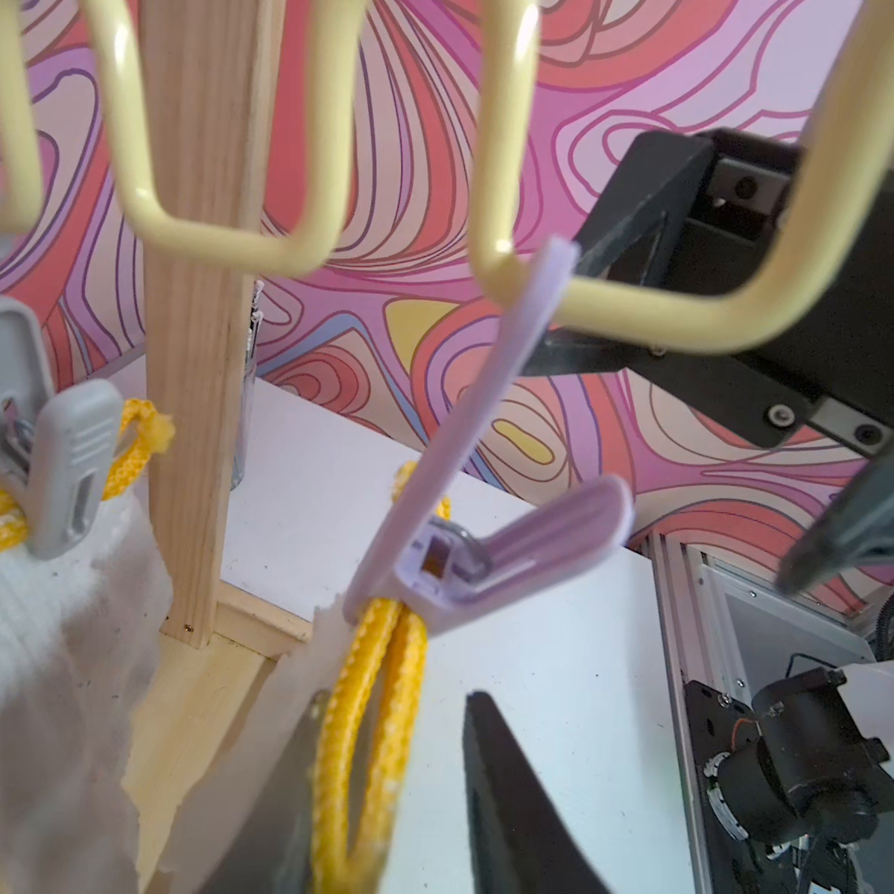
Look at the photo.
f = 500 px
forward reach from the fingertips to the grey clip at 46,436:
3.2 cm
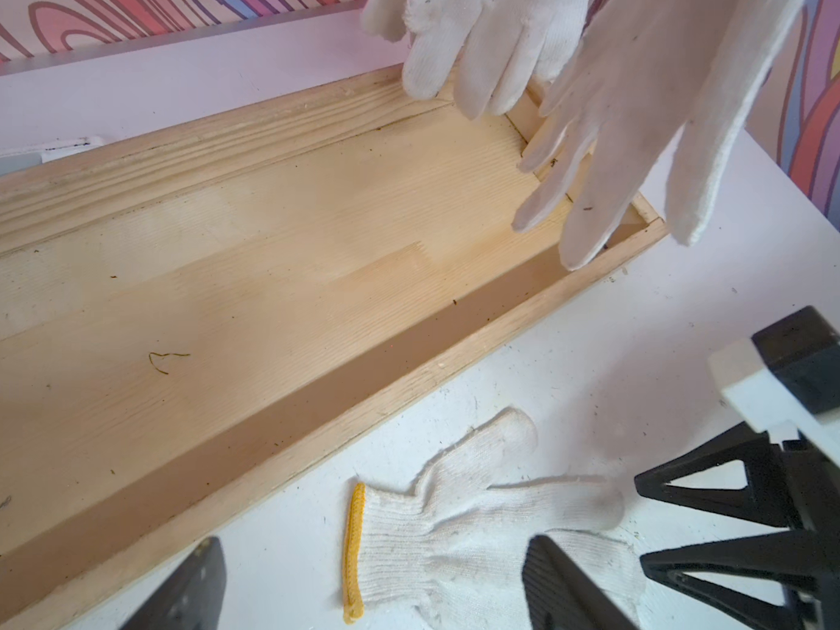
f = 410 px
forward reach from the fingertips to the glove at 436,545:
11.9 cm
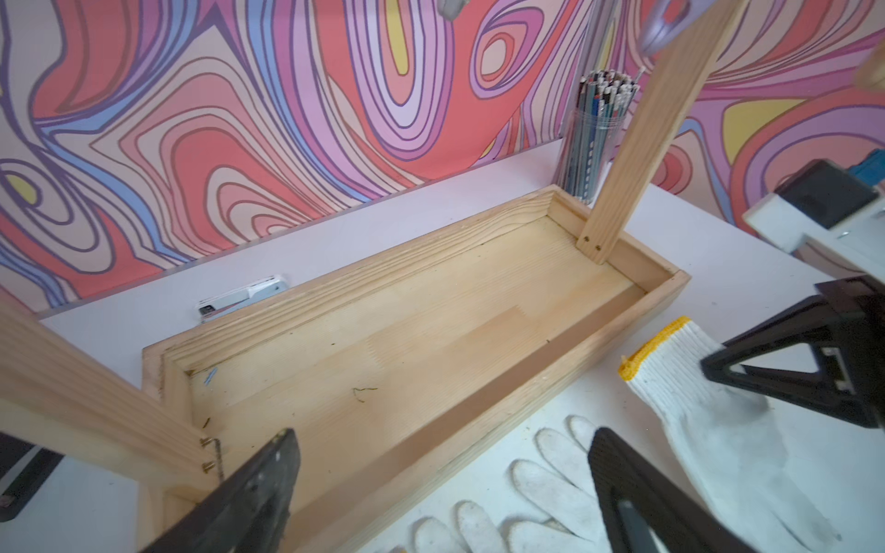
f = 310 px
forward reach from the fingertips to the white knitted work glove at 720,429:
11.0 cm
